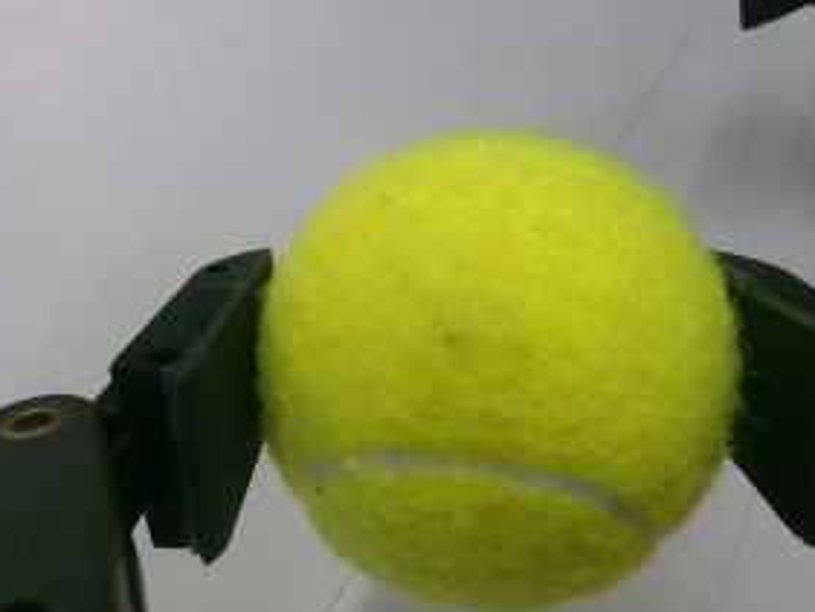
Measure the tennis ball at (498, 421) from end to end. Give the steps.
Physical span ≈ 5.2 cm
Edges: (498, 134), (498, 607)
Span in the image = 607 − 134 = 473 px
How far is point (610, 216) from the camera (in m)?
0.065
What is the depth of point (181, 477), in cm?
7.3
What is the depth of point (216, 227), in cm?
22.8
